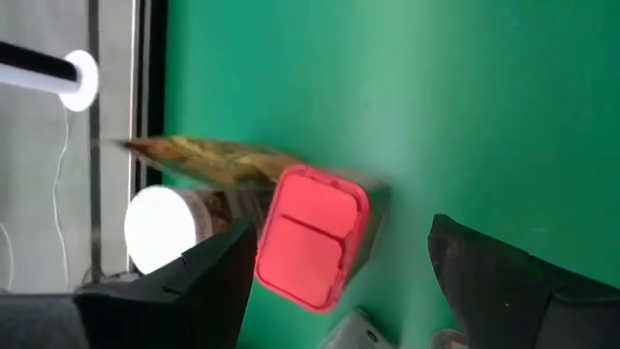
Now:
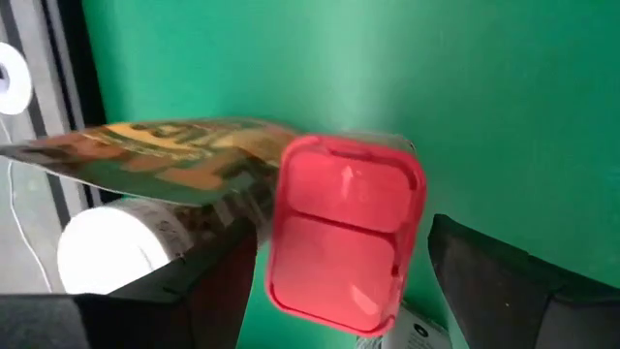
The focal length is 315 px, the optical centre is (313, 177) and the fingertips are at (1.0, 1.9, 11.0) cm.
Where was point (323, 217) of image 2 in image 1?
[299, 220]
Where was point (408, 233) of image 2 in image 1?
[352, 241]
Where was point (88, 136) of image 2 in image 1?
[161, 142]
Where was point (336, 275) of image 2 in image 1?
[303, 263]
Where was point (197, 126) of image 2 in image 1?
[227, 146]
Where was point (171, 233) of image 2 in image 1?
[200, 212]
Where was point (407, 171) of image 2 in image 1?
[356, 198]
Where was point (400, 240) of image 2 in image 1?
[347, 245]
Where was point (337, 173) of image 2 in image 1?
[312, 192]
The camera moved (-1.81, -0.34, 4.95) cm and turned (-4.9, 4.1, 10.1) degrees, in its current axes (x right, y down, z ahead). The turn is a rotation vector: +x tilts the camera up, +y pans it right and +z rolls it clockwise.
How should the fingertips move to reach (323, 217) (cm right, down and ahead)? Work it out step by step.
In image 1: (299, 220)
Lens distortion: small
Corrected for the turn = (299, 220) rotated by (4.9, -4.1, -10.1) degrees = (282, 197)
Shift in x = 282 - 323 = -41 px
Pixels from centre = 282 - 313 = -31 px
Depth = (focal length · move right - pixels from centre · move ahead) / shift = (315 · (-1.81) - (-31) · 4.95) / (-41) = (-570.15 - (-153.45)) / (-41) = -416.7 / (-41) = 10.2 cm
Right of the camera = (x - centre x) · depth / focal length = (323 - 313) · 10.2 / 315 = 0.3 cm
Down from the camera = (y - centre y) · depth / focal length = (217 - 177) · 10.2 / 315 = 1.3 cm
Offset = (right, down, depth) - fingertips = (0.3, 1.3, 10.2) - (1.0, 1.9, 11.0) = (-0.7, -0.6, -0.8) cm
Between the fingers? yes
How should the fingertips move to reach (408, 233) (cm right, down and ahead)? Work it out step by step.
In image 1: (352, 241)
Lens distortion: small
Corrected for the turn = (352, 241) rotated by (4.9, -4.1, -10.1) degrees = (337, 207)
Shift in x = 337 - 408 = -71 px
Pixels from centre = 337 - 313 = 24 px
Depth = (focal length · move right - pixels from centre · move ahead) / shift = (315 · (-1.81) - 24 · 4.95) / (-71) = (-570.15 - 118.8) / (-71) = -688.95 / (-71) = 9.7 cm
Right of the camera = (x - centre x) · depth / focal length = (408 - 313) · 9.7 / 315 = 2.9 cm
Down from the camera = (y - centre y) · depth / focal length = (233 - 177) · 9.7 / 315 = 1.7 cm
Offset = (right, down, depth) - fingertips = (2.9, 1.7, 9.7) - (1.0, 1.9, 11.0) = (1.9, -0.2, -1.3) cm
Between the fingers? yes
